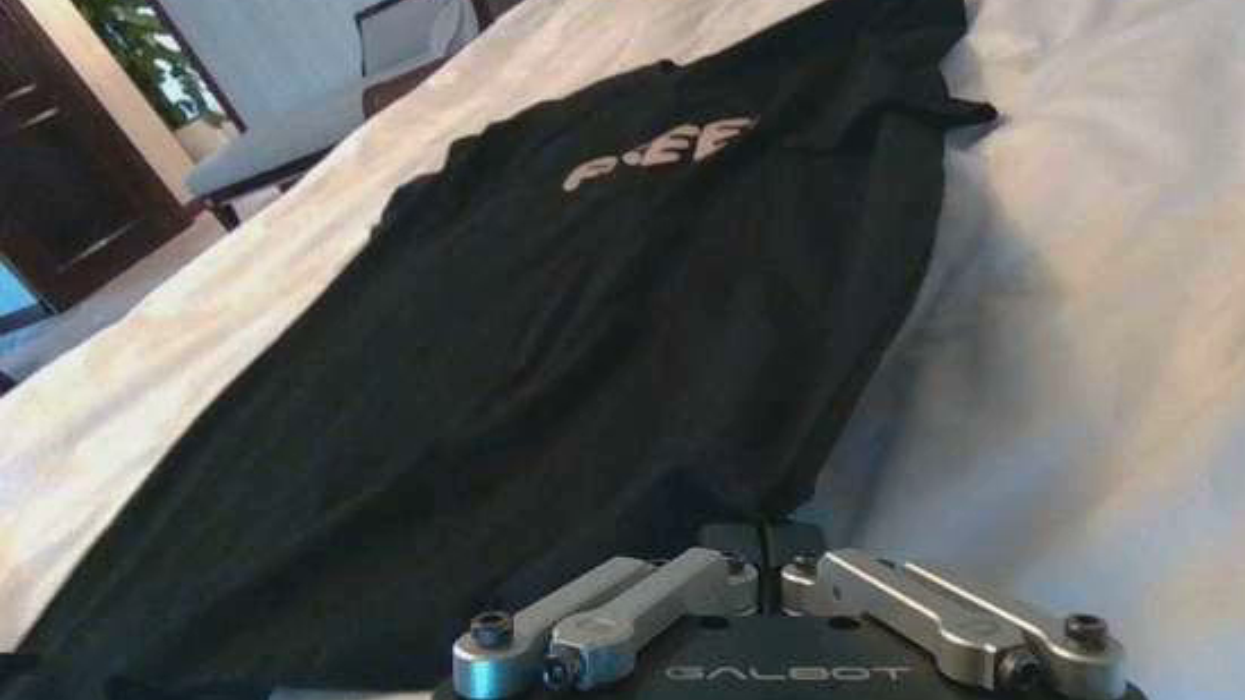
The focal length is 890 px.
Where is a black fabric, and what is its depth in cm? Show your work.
Pixel: (551, 379)
Endpoints: (50, 604), (940, 173)
Apparent size = √((940 - 50)² + (604 - 173)²) = 989 px
Real size ≈ 52.2 cm
Depth = focal length · real size / apparent size = 890 · 52.2 / 989 = 47.0 cm
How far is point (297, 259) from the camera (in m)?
0.838
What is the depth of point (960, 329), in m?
0.369
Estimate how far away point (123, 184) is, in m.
4.715
